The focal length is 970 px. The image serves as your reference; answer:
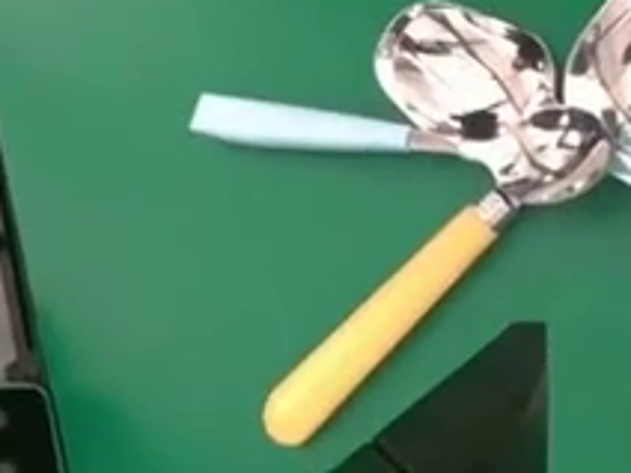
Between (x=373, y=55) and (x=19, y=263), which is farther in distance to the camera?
(x=19, y=263)

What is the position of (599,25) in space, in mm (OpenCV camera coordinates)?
(78, -59, 257)

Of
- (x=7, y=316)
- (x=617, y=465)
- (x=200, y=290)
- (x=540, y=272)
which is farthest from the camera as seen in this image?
(x=7, y=316)

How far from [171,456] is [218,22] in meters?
0.151

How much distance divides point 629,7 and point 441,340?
0.365 feet

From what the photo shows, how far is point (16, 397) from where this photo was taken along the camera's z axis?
1.205ft

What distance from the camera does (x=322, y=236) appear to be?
31.9 cm

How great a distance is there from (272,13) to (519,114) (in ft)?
0.387

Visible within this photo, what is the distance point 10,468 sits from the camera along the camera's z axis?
35.2 cm

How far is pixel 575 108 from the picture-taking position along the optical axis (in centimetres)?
25.6

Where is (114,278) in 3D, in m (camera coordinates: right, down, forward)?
(-0.067, 0.014, 0.371)

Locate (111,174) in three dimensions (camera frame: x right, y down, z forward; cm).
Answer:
(-7.1, -2.3, 38.0)

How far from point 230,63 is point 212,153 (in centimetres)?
3.2

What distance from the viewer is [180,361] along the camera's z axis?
346 millimetres

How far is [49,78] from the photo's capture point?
1.342 feet

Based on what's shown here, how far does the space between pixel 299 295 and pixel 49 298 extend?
4.41 inches

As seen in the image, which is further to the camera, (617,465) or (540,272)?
(540,272)

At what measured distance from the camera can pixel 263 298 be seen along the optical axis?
1.082ft

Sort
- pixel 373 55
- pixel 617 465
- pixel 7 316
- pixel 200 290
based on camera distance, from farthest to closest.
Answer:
1. pixel 7 316
2. pixel 200 290
3. pixel 373 55
4. pixel 617 465

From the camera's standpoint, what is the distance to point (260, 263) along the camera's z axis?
0.333 meters

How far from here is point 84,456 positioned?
365 mm
